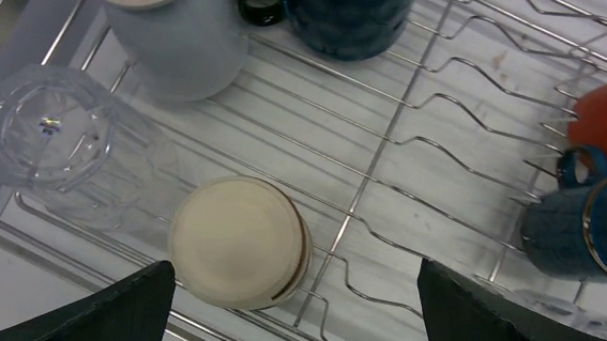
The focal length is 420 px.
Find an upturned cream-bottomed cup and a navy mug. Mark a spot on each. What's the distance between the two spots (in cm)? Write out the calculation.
Upturned cream-bottomed cup: at (239, 241), depth ≈ 20.1 cm
Navy mug: at (351, 1), depth ≈ 23.3 cm
Offset in the image plane ≈ 14.5 cm
Depth offset = 23.3 - 20.1 = 3.2 cm
Total distance = √(offset in the image plane² + depth offset²) = √(14.5² + 3.2²) = 14.8 cm
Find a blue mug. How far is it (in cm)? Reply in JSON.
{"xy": [597, 233], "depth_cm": 22.1}
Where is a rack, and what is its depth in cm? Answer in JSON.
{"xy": [394, 137], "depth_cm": 32.2}
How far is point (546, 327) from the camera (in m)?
0.088
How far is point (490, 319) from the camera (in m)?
0.093
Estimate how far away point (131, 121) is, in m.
0.230
